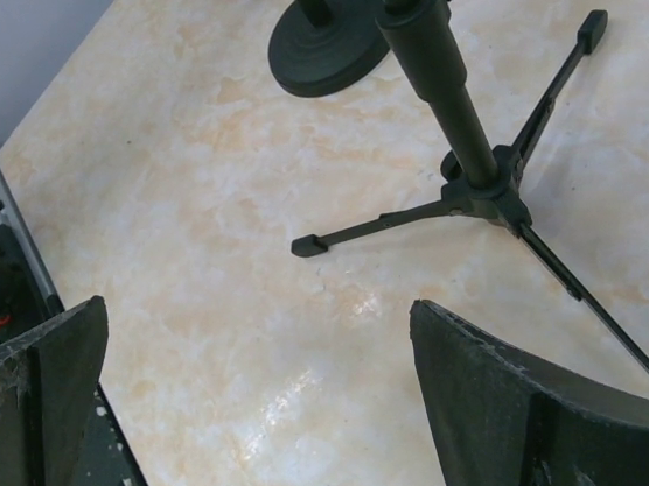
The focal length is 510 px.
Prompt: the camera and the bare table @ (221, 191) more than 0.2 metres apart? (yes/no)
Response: yes

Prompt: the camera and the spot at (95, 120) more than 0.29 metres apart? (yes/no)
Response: yes

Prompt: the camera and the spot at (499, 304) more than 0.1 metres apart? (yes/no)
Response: yes

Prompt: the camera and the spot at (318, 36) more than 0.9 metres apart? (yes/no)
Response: no

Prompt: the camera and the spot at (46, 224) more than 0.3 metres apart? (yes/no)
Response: yes

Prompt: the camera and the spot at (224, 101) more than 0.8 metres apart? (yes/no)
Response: no

